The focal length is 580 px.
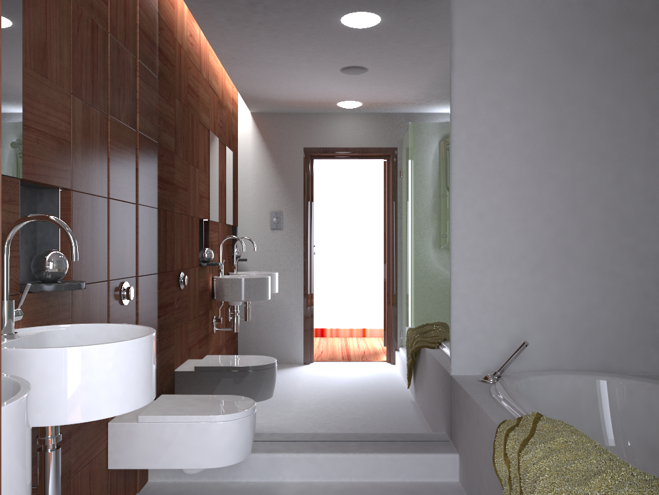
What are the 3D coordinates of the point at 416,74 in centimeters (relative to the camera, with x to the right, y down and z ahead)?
(43, -85, 284)

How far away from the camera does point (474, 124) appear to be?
9.40ft

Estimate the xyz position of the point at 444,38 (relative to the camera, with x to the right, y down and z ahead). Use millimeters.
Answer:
(566, -1022, 2843)

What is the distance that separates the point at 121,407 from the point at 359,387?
5.49ft

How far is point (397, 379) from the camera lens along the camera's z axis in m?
2.85

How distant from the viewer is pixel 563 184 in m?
2.86

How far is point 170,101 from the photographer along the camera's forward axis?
285 centimetres

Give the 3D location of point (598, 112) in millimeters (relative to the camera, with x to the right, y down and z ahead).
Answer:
(1330, -668, 2863)

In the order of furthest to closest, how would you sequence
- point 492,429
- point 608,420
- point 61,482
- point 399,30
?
point 399,30 → point 608,420 → point 492,429 → point 61,482

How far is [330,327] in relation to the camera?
2.85 m

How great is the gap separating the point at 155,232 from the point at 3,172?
1.30 m

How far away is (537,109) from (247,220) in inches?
60.4

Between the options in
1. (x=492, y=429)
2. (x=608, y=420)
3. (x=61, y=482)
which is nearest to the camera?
(x=61, y=482)

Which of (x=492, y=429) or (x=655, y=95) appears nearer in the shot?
(x=492, y=429)

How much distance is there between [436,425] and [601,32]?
6.90 ft

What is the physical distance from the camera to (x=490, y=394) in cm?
249

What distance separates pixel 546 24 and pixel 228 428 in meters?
2.40

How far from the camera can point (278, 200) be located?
2.85m

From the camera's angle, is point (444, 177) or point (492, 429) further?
point (444, 177)

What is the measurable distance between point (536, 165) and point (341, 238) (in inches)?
40.5

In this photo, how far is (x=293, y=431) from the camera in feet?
9.34

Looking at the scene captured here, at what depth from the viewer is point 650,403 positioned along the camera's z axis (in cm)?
254
